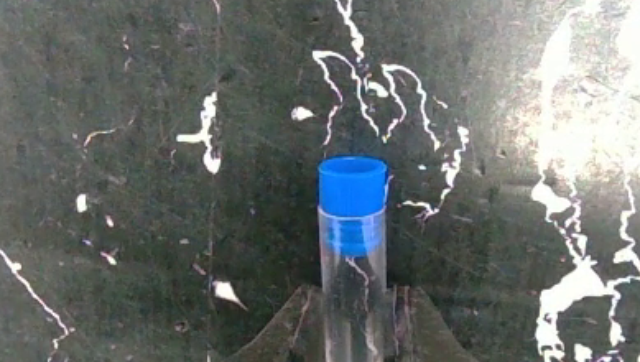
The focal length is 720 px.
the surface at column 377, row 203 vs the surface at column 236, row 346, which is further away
the surface at column 236, row 346

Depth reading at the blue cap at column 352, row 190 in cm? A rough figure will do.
~13 cm

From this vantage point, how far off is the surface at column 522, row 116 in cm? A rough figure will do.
~13 cm

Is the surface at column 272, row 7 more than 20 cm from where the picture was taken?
nope

